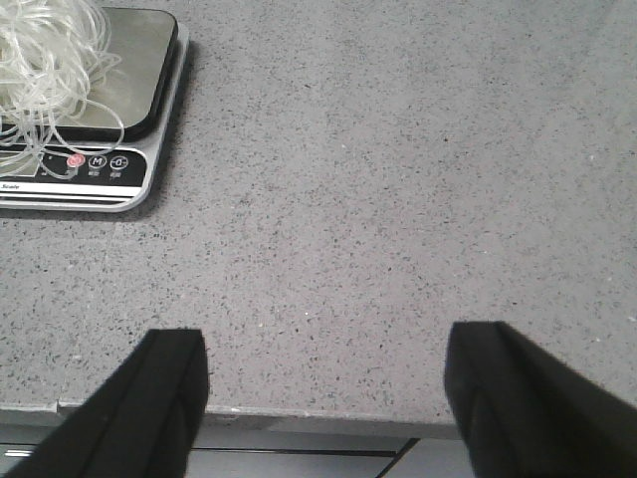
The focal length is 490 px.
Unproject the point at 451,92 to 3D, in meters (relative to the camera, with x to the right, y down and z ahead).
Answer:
(0.119, -0.119, 0.433)

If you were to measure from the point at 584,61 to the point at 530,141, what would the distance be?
133mm

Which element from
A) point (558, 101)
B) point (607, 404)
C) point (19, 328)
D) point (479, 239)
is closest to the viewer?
point (607, 404)

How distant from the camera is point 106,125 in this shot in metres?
0.341

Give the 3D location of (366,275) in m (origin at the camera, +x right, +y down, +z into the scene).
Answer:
(0.034, 0.032, 0.325)

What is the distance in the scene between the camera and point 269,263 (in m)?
0.327

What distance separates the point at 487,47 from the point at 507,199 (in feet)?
0.606

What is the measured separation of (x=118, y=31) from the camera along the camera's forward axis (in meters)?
0.397

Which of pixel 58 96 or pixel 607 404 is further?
pixel 58 96

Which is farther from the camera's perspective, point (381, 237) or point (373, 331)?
point (381, 237)

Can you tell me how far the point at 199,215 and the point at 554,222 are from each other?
10.05 inches

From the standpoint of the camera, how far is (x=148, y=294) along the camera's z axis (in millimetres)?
310

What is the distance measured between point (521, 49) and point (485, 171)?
16.9 cm

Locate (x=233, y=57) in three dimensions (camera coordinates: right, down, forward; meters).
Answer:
(-0.074, -0.154, 0.445)

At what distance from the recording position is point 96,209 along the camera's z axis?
323mm

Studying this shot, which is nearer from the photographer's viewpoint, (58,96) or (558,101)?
(58,96)

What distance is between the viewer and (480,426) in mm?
88

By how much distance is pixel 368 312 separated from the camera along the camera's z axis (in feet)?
1.019

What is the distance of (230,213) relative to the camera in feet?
1.141

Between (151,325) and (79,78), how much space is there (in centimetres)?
19.5

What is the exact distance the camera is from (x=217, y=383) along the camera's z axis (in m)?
0.281

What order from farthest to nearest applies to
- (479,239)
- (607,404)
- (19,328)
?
(479,239), (19,328), (607,404)

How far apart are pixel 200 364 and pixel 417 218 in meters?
0.275
